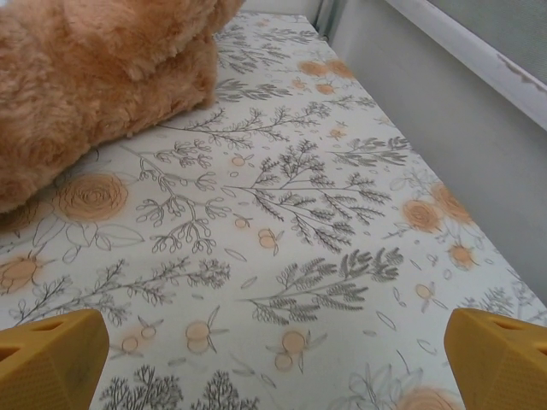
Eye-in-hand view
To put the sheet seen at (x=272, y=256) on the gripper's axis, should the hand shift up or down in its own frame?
down

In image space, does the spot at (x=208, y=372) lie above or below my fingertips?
Below.

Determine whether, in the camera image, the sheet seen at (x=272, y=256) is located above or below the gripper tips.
Above.

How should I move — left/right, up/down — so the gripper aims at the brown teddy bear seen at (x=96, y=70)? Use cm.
left by 9.1, up by 5.8

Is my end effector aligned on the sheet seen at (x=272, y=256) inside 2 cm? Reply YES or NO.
NO.

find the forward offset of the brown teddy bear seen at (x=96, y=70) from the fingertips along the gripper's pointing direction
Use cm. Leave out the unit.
11.3

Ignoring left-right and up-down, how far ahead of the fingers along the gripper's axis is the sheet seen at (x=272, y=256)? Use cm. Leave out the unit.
9.6

